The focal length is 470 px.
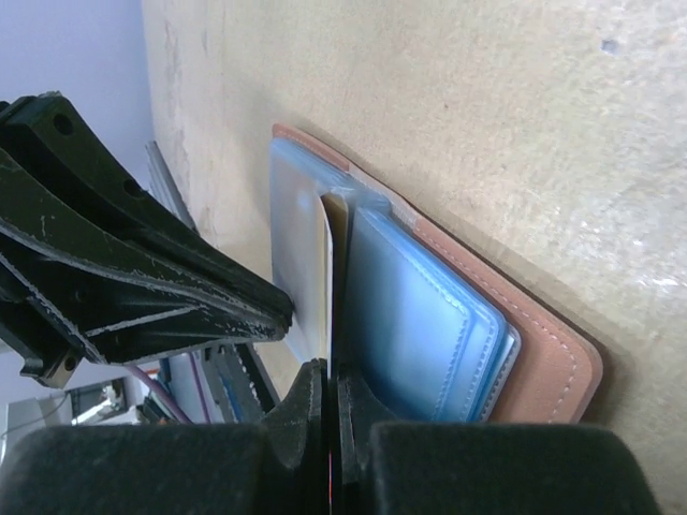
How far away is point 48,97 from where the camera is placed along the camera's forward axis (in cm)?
16.5

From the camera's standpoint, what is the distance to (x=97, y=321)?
186 mm

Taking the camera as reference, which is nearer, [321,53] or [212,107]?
[321,53]

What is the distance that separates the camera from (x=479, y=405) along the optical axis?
0.104 metres

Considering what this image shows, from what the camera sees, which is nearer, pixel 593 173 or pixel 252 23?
pixel 593 173

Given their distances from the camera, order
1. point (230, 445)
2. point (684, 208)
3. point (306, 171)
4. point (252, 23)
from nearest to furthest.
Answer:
point (230, 445) < point (684, 208) < point (306, 171) < point (252, 23)

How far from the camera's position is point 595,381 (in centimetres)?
8.5

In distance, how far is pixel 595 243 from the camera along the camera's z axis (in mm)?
85

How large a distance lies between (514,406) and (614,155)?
5.5 cm

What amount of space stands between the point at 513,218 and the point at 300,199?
92mm

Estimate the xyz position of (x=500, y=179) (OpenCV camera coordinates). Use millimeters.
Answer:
(35, -17, 103)

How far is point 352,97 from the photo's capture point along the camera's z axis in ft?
0.506

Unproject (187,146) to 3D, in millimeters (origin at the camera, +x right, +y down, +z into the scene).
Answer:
(-147, -104, 437)

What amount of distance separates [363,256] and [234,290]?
0.069 metres

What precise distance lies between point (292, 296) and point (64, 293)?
87 mm

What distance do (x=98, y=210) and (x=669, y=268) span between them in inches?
6.92

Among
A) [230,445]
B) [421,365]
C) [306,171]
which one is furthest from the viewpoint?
[306,171]

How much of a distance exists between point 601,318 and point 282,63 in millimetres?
168

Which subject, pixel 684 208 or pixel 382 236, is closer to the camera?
pixel 684 208

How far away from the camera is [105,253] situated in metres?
0.163

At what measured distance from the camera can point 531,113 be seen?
9.3 cm

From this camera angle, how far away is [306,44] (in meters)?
0.180

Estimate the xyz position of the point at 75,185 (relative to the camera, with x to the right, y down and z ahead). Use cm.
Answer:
(-9.7, -2.6, 16.7)
